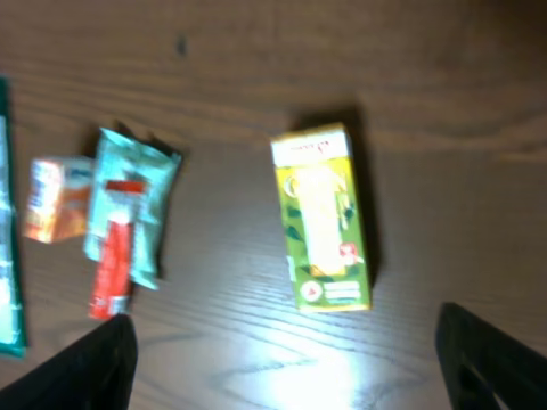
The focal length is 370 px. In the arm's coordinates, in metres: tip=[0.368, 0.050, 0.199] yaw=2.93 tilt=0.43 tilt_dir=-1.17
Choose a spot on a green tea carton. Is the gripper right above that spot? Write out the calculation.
Green tea carton: pixel (310, 153)
Spot straight below the gripper: (342, 234)
Error right in the image ≈ -0.023 m
Error up in the image ≈ 0.058 m
Image right, in the arm's axes = (cos(yaw), sin(yaw)) = (cos(2.93), sin(2.93)) = (-0.978, 0.210)
Image up, in the arm's axes = (-sin(yaw), cos(yaw)) = (-0.210, -0.978)
Move = error right × image right + error up × image up = -0.023 × (-0.978, 0.210) + 0.058 × (-0.210, -0.978) = (0.010, -0.062) m
Target = tip + move = (0.368, 0.050) + (0.010, -0.062) = (0.378, -0.012) m
Distance to move = √(0.010² + (-0.062)²) = 0.063 m
Lined up (within 0.02 m)? 0.063 ≥ 0.02, so no
